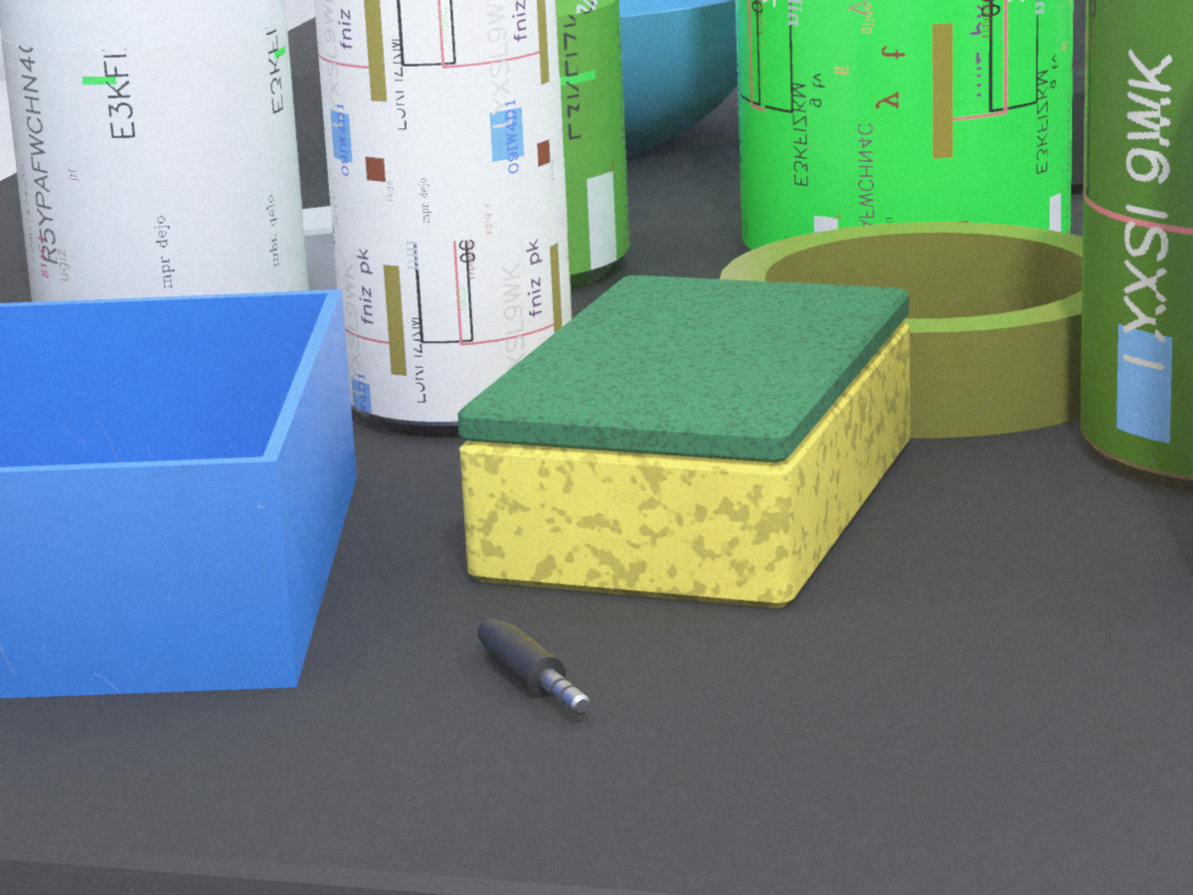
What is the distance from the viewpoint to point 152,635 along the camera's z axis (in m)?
0.468

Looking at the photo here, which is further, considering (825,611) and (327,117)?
(327,117)

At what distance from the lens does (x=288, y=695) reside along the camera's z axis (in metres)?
0.468

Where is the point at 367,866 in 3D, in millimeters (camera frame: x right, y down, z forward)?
(-35, 64, 406)

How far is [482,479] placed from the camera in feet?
1.656

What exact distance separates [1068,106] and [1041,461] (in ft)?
0.554

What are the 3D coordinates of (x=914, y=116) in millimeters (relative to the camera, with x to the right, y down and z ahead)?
(80, -84, 675)

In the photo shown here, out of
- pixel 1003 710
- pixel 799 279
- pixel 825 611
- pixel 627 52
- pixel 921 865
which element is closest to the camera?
pixel 921 865

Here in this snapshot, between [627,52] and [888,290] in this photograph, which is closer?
[888,290]

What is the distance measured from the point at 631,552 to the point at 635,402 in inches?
1.12

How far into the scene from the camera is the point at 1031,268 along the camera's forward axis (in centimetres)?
64.7

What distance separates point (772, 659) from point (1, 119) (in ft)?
14.258

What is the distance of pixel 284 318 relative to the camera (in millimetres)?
561

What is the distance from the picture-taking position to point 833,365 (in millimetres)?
519

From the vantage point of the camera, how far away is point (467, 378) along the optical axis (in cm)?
59.1

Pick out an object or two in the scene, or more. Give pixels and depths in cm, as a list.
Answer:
- plug [530,663]: 46.0 cm

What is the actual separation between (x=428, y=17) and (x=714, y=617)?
6.01 inches

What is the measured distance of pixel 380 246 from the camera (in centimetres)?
58.5
